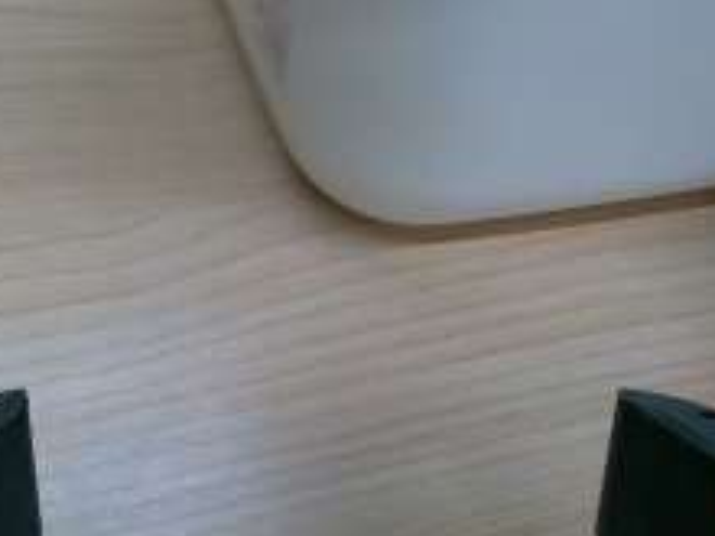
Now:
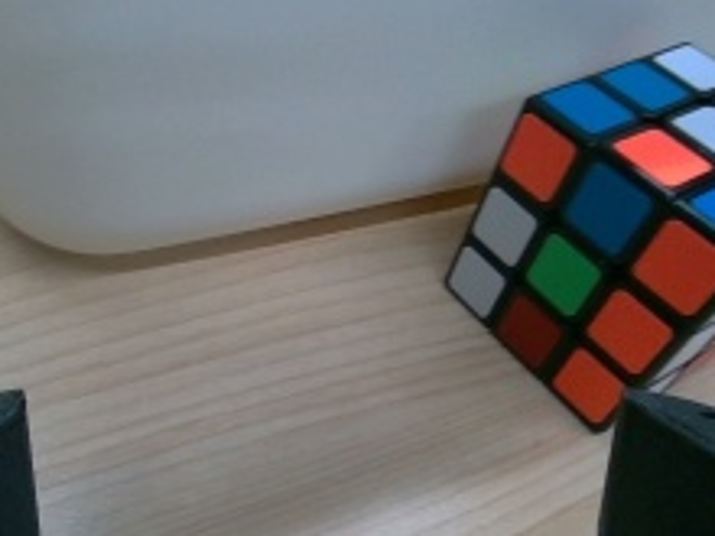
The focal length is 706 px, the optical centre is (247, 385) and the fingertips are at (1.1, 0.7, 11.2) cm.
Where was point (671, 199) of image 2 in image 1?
out of view
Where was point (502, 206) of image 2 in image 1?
out of view
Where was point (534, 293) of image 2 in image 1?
out of view
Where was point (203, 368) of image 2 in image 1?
[516, 356]
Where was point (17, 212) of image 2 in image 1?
[329, 177]
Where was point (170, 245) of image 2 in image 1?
[478, 219]
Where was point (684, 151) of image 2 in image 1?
out of view
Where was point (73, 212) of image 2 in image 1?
[393, 183]
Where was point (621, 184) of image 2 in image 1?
out of view
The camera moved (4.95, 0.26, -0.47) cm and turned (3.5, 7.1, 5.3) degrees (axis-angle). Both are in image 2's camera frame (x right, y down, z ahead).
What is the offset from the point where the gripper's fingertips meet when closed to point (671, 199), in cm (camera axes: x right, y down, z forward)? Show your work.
Same point in image 1: out of view, so can't triangulate
Estimated depth ≈ 12.8 cm
Right of the camera = (x - centre x) · depth / focal length = (671 - 247) · 12.8 / 706 = 7.7 cm
Down from the camera = (y - centre y) · depth / focal length = (199 - 385) · 12.8 / 706 = -3.4 cm
Offset = (right, down, depth) - fingertips = (7.7, -3.4, 12.8) - (1.1, 0.7, 11.2) = (6.6, -4.1, 1.6) cm
Between the fingers? no
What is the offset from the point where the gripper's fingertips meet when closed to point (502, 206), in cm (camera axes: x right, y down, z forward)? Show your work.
Same point in image 1: out of view, so can't triangulate
Estimated depth ≈ 16.1 cm
Right of the camera = (x - centre x) · depth / focal length = (502 - 247) · 16.1 / 706 = 5.8 cm
Down from the camera = (y - centre y) · depth / focal length = (206 - 385) · 16.1 / 706 = -4.1 cm
Offset = (right, down, depth) - fingertips = (5.8, -4.1, 16.1) - (1.1, 0.7, 11.2) = (4.7, -4.8, 4.9) cm
Between the fingers? no
